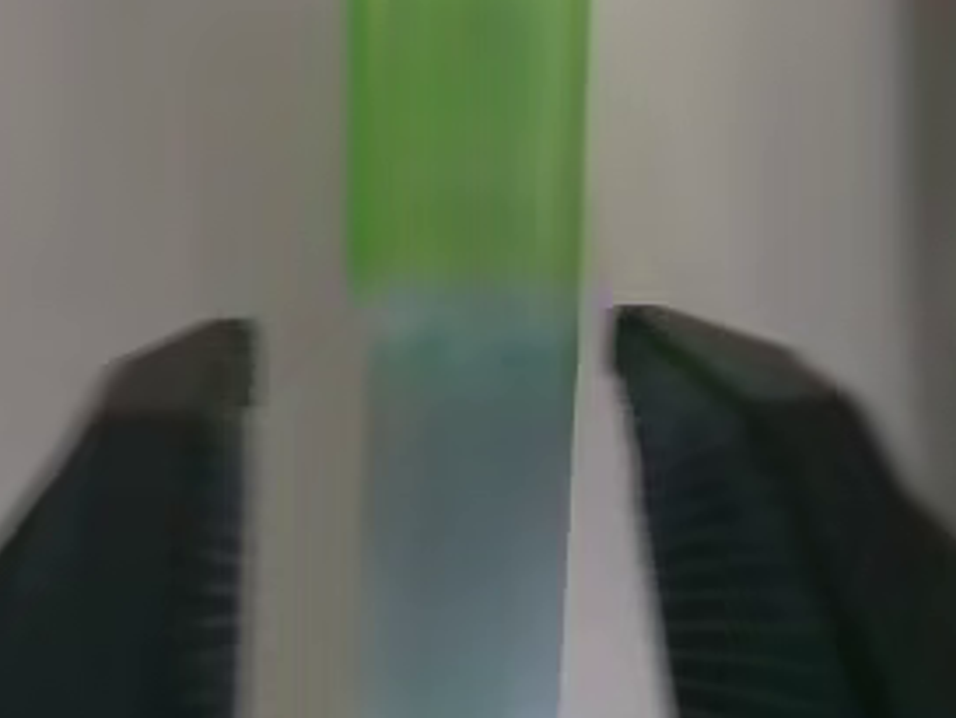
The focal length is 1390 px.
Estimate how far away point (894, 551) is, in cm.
6.7
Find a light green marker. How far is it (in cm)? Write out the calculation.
Location: (467, 43)
Endpoints: (370, 453), (570, 455)
Size in pixels = sqrt((570 - 370)**2 + (455 - 453)**2) = 200 px
Real size ~ 1.5 cm
Distance = focal length * real size / size in pixels = 1390 * 1.5 / 200 = 10.4 cm
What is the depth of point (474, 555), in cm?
10.0
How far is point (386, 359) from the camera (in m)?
0.104
